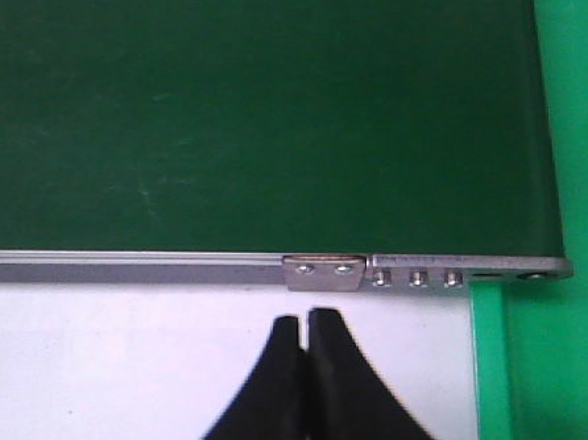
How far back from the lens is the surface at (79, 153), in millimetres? About 263 millimetres.
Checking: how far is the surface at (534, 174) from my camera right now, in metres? About 0.26 metres.
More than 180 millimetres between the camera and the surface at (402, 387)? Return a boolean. True
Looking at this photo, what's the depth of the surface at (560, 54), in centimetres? About 35 centimetres.
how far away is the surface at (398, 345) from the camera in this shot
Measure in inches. About 12 inches.
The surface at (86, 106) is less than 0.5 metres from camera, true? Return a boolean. True
